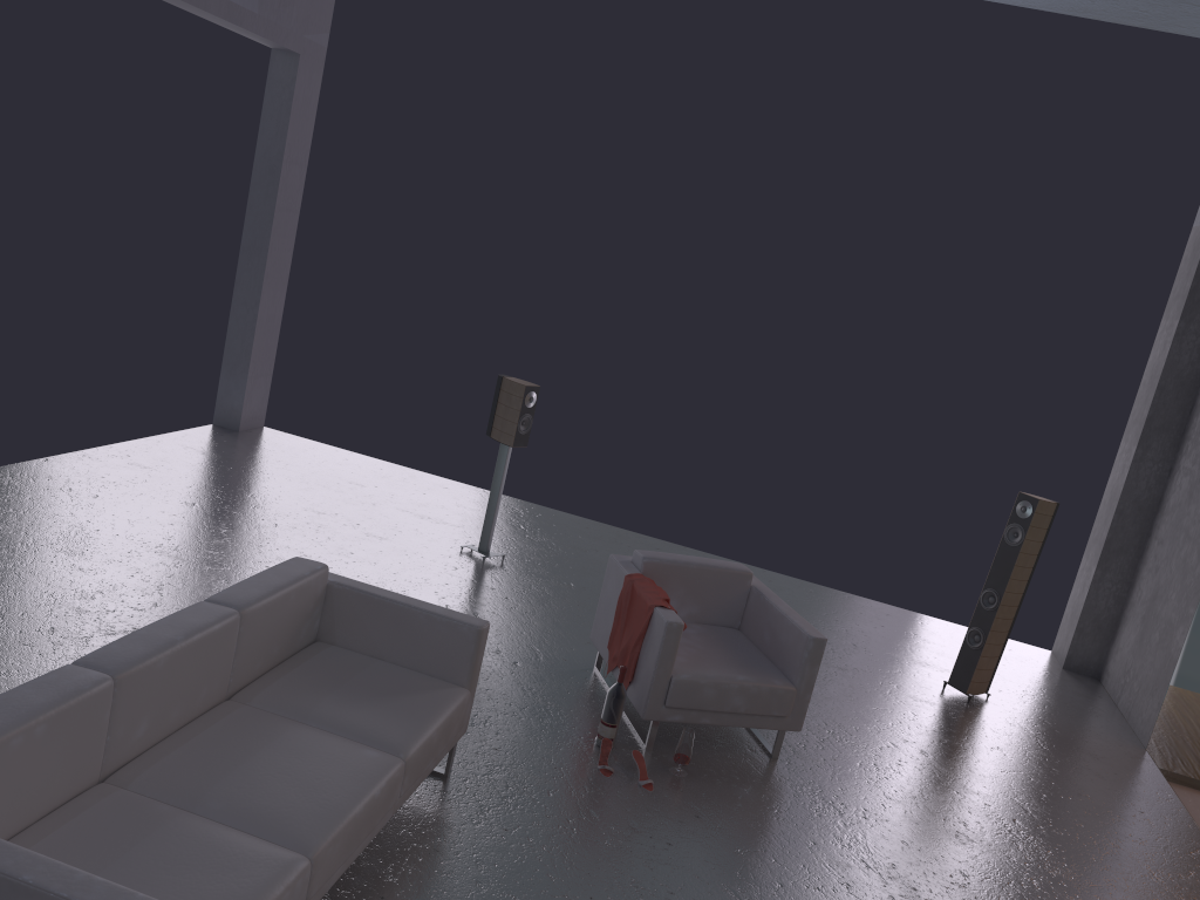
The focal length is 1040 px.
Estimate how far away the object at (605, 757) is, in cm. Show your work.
Endpoints: (606, 738), (606, 776)
True size ≈ 19.0 cm
Size in pixels = 776 − 738 = 38 px
Depth = focal length × true size ÷ size in pixels = 1040 × 19.0 ÷ 38 = 520.0 cm
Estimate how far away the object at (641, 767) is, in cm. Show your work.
Endpoints: (634, 749), (649, 791)
True size ≈ 21.6 cm
Size in pixels = √((649 − 634)² + (791 − 749)²) = 45 px
Depth = focal length × true size ÷ size in pixels = 1040 × 21.6 ÷ 45 = 499.2 cm
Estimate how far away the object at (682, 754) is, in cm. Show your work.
Endpoints: (690, 728), (677, 775)
True size ≈ 24.3 cm
Size in pixels = √((690 − 677)² + (775 − 728)²) = 49 px
Depth = focal length × true size ÷ size in pixels = 1040 × 24.3 ÷ 49 = 515.8 cm
